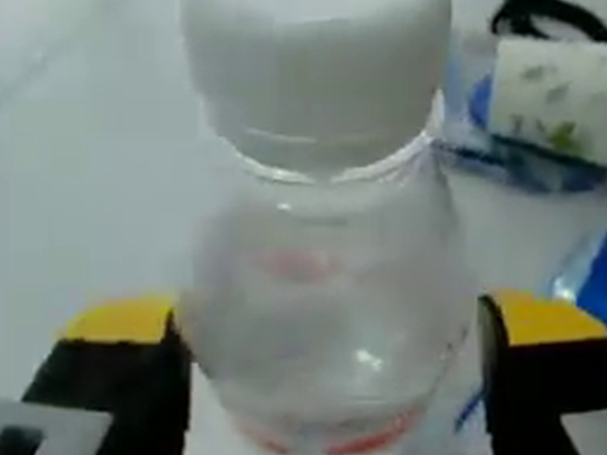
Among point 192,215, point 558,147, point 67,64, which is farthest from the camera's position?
point 67,64

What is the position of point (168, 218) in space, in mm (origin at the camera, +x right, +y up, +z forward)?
(-69, 3, 254)

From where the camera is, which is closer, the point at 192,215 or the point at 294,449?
the point at 294,449

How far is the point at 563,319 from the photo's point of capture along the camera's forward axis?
9.1 centimetres

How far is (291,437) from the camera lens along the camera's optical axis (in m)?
0.11

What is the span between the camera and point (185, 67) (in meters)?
0.34

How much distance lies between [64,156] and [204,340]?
0.24m

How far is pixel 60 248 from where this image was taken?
24.0 cm

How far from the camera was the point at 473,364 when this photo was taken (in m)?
0.20

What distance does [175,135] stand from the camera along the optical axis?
0.29 meters

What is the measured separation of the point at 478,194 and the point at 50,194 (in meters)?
0.24

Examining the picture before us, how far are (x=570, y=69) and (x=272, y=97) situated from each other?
0.21 metres

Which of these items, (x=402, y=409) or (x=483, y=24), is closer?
(x=402, y=409)

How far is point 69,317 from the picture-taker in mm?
216

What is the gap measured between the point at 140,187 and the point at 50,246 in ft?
0.20

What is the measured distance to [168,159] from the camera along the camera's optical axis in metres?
0.28

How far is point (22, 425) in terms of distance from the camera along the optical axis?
6.8 cm

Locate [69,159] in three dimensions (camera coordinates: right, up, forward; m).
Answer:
(-0.143, 0.035, 0.282)

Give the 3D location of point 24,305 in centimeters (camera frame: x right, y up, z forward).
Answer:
(-13.4, -4.6, 21.8)

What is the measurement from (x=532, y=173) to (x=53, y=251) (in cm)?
25.8

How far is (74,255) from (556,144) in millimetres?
243

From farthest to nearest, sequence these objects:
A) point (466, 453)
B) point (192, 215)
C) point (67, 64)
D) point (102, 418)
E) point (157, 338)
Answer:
point (67, 64) → point (192, 215) → point (466, 453) → point (157, 338) → point (102, 418)

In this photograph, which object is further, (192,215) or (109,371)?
(192,215)
